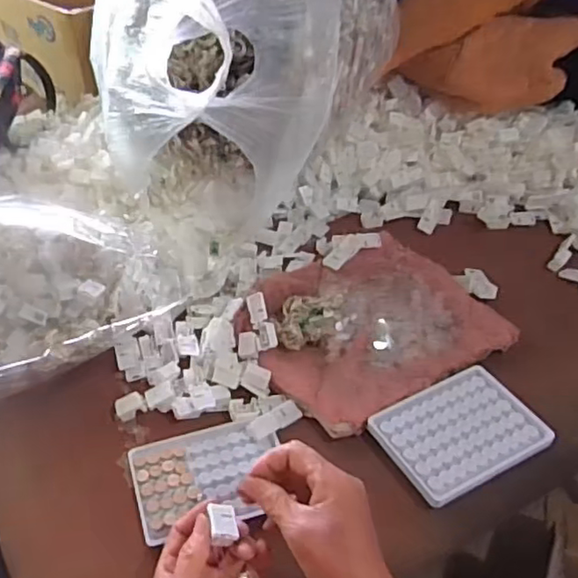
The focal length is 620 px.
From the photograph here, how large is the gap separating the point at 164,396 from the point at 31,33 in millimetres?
670

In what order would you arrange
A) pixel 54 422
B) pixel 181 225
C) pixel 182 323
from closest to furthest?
pixel 54 422
pixel 182 323
pixel 181 225

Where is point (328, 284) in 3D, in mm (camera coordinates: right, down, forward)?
(42, -4, 685)

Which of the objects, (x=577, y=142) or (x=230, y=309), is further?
(x=577, y=142)

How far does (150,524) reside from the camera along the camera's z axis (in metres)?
0.476

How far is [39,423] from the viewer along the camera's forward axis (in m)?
0.565

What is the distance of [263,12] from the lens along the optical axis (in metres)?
0.642

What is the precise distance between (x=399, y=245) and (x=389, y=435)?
0.872 feet

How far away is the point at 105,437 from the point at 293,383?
0.183 m

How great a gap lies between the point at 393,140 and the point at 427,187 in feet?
0.275

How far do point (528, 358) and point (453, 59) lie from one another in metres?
0.383

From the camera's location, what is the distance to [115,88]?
2.210 ft

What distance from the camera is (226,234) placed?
2.308 feet

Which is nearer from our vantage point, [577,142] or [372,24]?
[372,24]

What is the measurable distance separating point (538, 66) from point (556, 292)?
28.8cm

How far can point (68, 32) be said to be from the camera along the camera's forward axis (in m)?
0.875

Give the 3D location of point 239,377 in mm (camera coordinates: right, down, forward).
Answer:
(-47, 83, 579)

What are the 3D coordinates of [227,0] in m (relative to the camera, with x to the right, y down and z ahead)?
(-0.060, -0.276, 0.622)

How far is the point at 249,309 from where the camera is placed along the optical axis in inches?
24.37

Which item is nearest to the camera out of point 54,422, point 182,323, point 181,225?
point 54,422

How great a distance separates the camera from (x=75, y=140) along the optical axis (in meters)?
0.759

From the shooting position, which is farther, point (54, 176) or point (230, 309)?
point (54, 176)

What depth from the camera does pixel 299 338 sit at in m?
0.606
